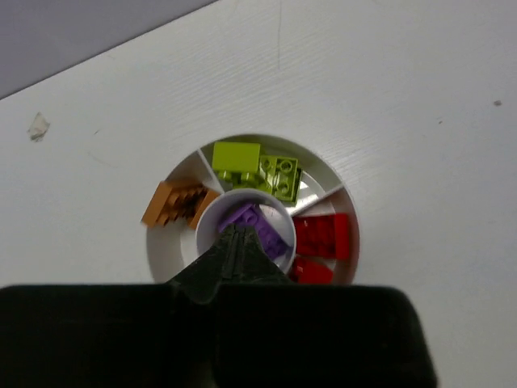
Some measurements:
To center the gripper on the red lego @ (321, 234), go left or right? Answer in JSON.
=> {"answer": "right"}
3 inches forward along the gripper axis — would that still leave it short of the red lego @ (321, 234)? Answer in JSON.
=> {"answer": false}
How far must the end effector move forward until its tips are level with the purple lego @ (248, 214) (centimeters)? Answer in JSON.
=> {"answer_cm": 5.5}
